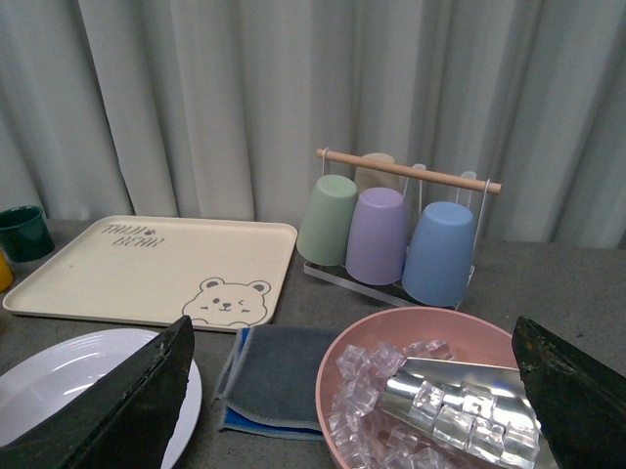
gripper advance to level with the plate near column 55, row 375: 206 mm
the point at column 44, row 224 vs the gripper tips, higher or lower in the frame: higher
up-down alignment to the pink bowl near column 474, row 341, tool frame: down: 202 mm
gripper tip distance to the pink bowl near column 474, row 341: 318 mm
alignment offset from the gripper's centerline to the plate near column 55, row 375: left: 283 mm; down: 262 mm
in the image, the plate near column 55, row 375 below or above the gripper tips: below
